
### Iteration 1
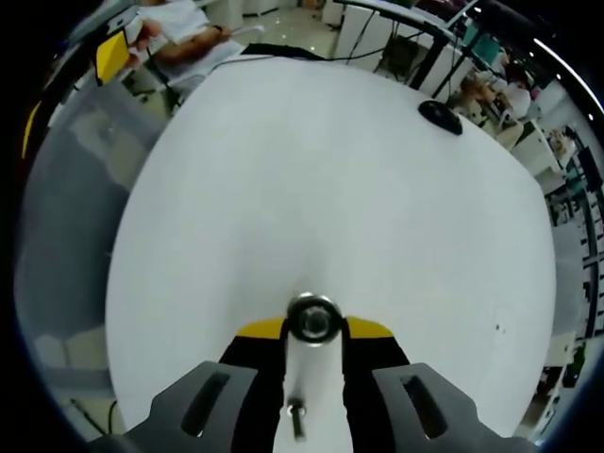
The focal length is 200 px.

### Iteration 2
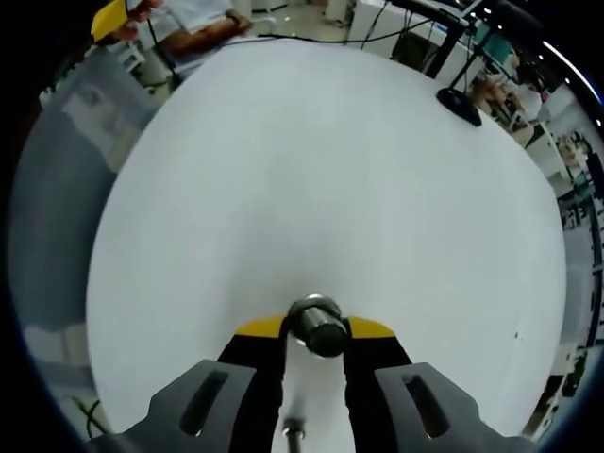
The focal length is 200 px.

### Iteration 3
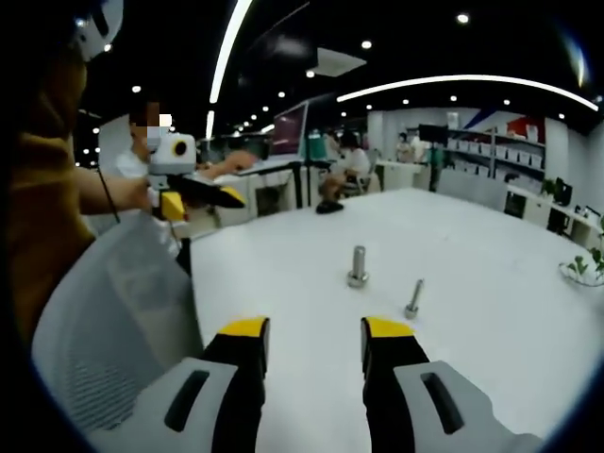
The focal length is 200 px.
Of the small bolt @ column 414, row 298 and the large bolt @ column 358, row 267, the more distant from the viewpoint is the large bolt.
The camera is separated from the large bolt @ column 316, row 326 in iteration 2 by 0.072 m.
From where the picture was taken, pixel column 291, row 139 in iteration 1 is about 0.232 m away.
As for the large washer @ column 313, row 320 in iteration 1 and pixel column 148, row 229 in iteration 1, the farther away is pixel column 148, row 229 in iteration 1.
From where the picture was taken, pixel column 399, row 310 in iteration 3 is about 0.251 m away.
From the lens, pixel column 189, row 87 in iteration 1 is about 0.484 m away.
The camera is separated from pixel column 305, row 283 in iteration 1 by 0.186 m.
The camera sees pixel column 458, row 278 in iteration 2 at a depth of 0.157 m.
